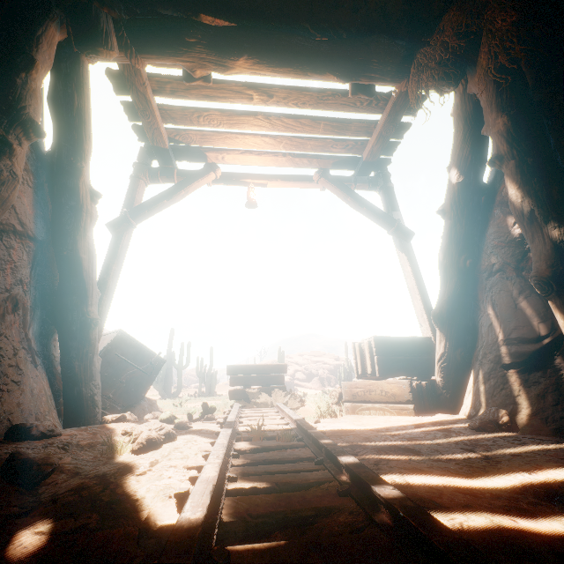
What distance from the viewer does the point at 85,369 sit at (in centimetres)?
328

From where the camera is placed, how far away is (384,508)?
1.06m

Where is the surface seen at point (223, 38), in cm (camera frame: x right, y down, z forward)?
(-63, -264, 305)

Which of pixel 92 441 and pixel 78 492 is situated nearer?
pixel 78 492

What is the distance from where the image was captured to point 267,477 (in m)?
1.55

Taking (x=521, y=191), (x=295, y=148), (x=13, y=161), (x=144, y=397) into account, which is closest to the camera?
(x=13, y=161)

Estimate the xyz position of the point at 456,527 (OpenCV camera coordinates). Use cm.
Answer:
(63, 89, 102)

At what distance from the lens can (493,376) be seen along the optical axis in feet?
9.80

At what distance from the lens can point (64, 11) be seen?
2717 mm

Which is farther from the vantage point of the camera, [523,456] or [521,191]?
[521,191]

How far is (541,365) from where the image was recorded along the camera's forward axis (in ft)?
8.63

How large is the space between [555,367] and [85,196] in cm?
501

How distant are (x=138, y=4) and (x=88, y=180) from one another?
195 centimetres

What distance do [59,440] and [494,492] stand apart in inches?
113

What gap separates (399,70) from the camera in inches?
132

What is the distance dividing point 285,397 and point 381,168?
16.1 ft

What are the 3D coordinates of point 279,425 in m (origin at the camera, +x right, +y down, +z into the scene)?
(-0.02, 1.62, 3.20)

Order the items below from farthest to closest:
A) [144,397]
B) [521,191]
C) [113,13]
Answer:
[144,397] > [113,13] > [521,191]

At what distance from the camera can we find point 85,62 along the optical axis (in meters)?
3.09

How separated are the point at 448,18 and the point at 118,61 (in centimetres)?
347

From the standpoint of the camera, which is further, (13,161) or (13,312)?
(13,312)

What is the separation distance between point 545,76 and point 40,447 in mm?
5498

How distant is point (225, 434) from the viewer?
2295 millimetres
